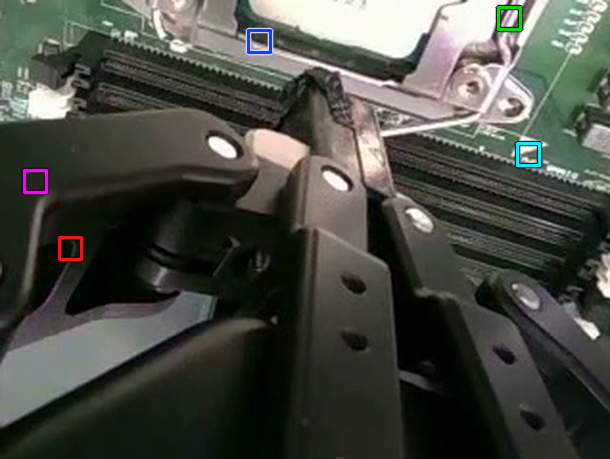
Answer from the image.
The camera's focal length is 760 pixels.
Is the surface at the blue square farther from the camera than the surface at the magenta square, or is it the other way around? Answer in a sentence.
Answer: The surface at the blue square is deeper.
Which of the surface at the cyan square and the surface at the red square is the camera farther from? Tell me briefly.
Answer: Looks like the surface at the cyan square.
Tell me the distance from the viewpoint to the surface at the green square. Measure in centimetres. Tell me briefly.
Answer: Estimated at 16.0 cm.
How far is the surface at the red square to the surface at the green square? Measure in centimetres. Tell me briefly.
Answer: Close to 10.8 cm.
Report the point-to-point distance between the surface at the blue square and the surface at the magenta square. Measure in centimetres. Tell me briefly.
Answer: Around 9.8 cm, point to point.
